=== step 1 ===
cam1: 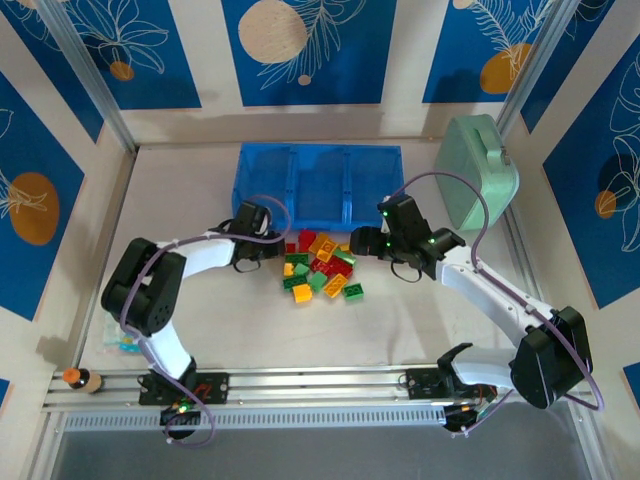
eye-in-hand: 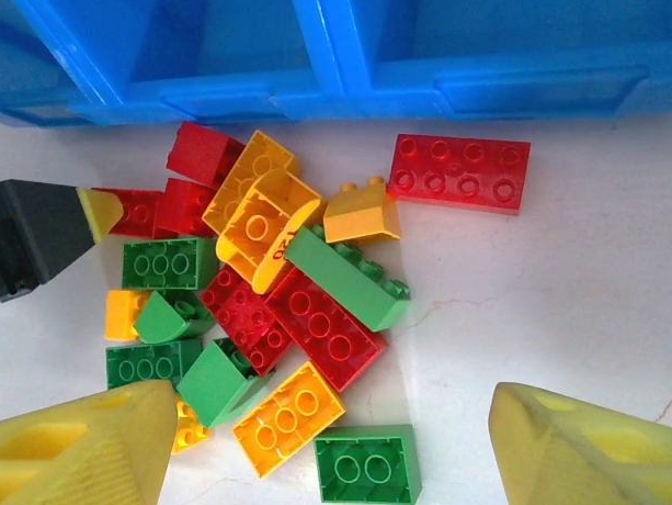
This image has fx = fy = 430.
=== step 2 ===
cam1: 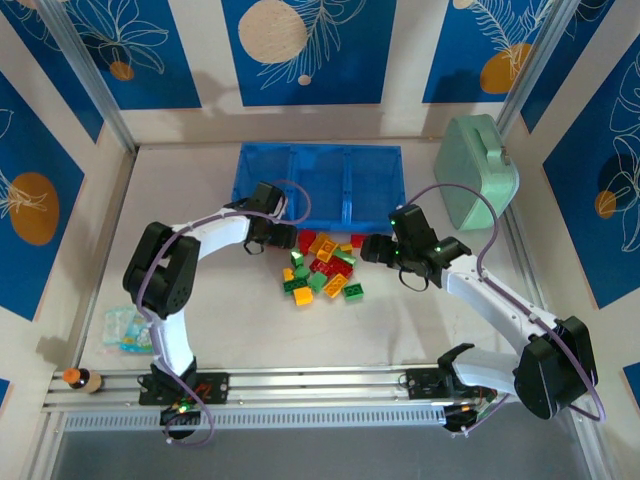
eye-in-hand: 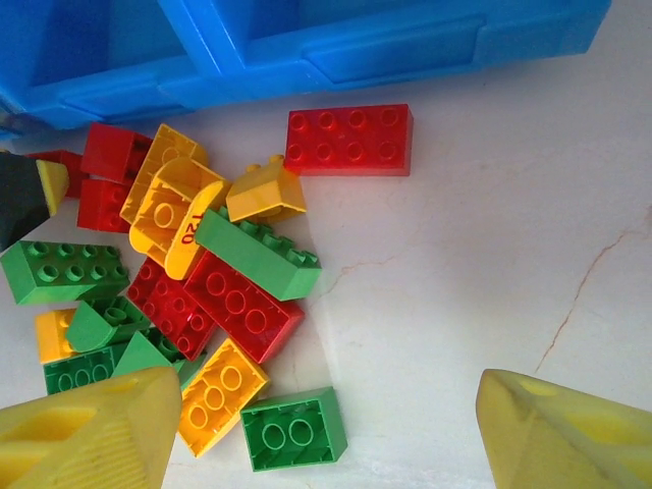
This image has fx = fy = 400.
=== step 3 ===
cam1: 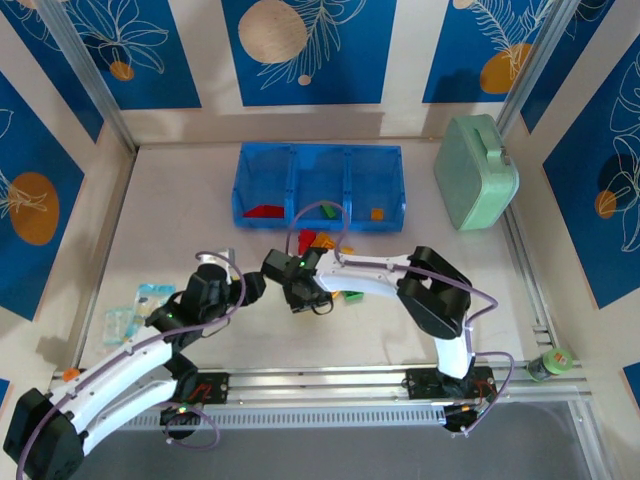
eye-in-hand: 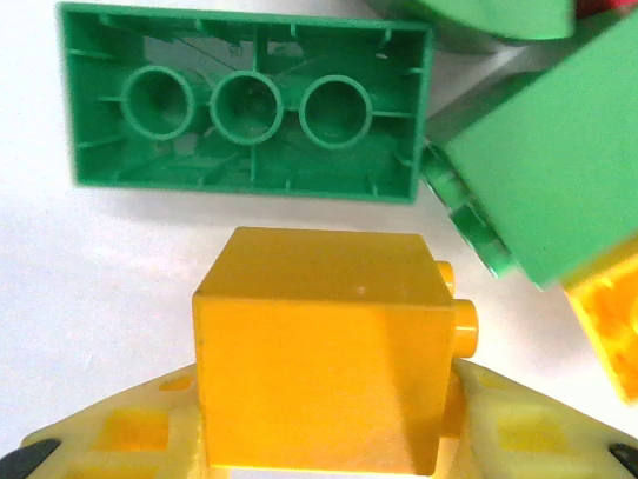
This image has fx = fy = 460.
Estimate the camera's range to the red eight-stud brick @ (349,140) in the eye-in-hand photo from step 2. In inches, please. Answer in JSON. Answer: {"estimate_in": 7.8}
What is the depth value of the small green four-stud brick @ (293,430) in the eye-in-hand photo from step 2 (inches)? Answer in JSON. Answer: {"estimate_in": 7.9}
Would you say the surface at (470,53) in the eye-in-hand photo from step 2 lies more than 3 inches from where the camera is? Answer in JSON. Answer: {"estimate": true}
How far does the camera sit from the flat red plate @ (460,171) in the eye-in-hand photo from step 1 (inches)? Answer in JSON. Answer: {"estimate_in": 8.1}
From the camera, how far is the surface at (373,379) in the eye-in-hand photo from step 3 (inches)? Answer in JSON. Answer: {"estimate_in": 2.7}
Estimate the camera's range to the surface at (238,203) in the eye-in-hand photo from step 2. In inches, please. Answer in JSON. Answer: {"estimate_in": 8.1}
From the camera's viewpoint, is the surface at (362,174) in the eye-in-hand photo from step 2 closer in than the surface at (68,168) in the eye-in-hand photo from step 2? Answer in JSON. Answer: {"estimate": true}
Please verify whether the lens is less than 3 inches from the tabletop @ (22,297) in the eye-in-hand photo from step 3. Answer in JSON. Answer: {"estimate": false}
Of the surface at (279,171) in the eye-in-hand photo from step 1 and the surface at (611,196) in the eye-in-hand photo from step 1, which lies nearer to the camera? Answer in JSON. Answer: {"estimate": "surface at (611,196) in the eye-in-hand photo from step 1"}
